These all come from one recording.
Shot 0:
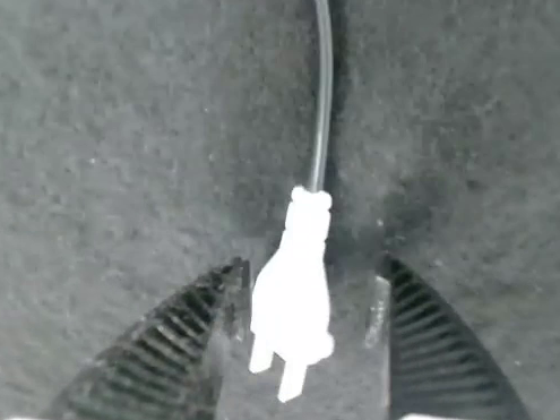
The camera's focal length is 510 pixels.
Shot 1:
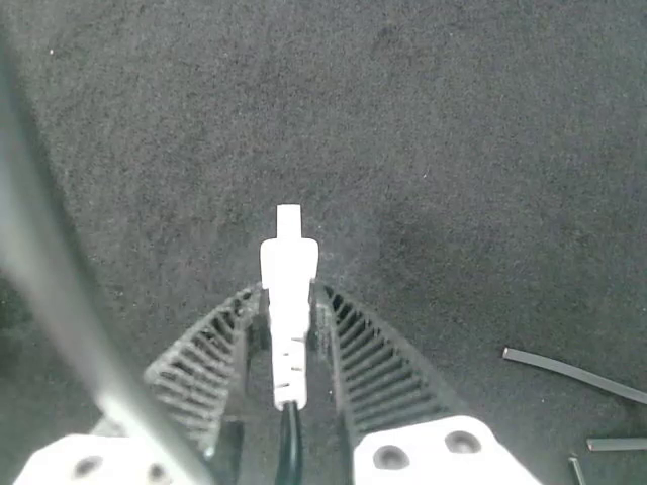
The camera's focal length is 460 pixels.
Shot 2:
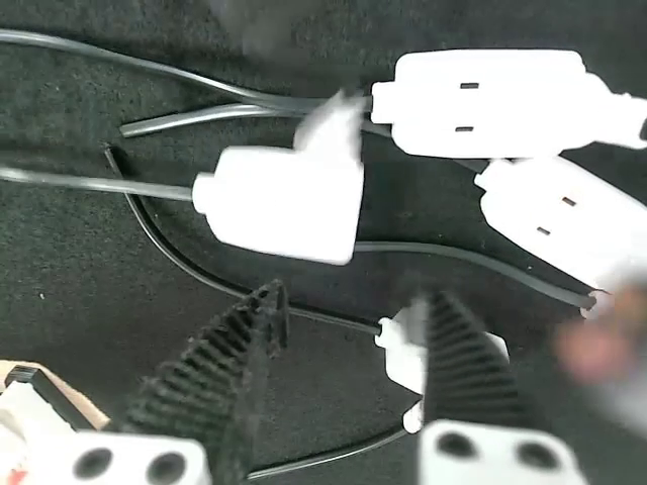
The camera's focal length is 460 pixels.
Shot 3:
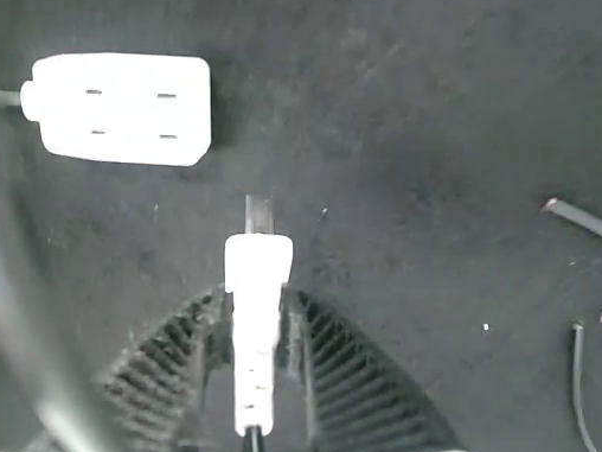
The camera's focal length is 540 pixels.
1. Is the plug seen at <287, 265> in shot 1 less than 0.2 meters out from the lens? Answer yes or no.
yes
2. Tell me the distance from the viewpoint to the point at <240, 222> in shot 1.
about 0.19 meters
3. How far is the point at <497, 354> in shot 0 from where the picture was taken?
about 0.14 meters
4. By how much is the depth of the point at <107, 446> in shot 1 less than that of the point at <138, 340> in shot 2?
0.15 meters
